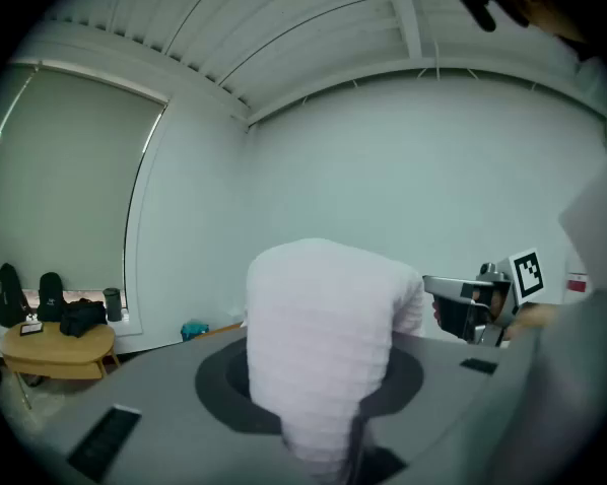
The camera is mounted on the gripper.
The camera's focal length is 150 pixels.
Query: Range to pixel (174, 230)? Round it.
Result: Pixel (174, 230) sits about 1.12 m away.
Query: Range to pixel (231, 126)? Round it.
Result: Pixel (231, 126) sits about 1.49 m away.
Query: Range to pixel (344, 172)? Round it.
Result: Pixel (344, 172) sits about 1.06 m away.
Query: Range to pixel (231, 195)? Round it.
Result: Pixel (231, 195) sits about 1.59 m away.
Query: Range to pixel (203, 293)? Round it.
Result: Pixel (203, 293) sits about 1.34 m away.
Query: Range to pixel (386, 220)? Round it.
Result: Pixel (386, 220) sits about 0.89 m away.
